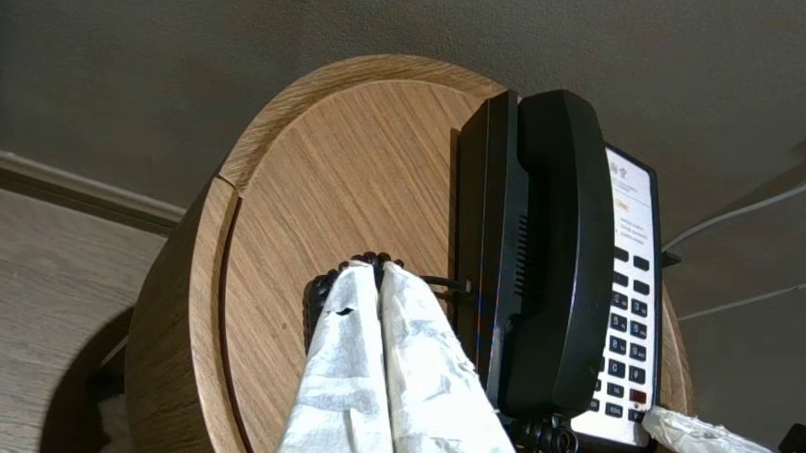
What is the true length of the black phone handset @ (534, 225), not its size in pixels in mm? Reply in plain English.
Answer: Roughly 221 mm at its longest.
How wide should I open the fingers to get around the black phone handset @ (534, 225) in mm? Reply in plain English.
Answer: 86 mm
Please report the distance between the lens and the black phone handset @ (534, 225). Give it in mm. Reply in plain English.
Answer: 359 mm.
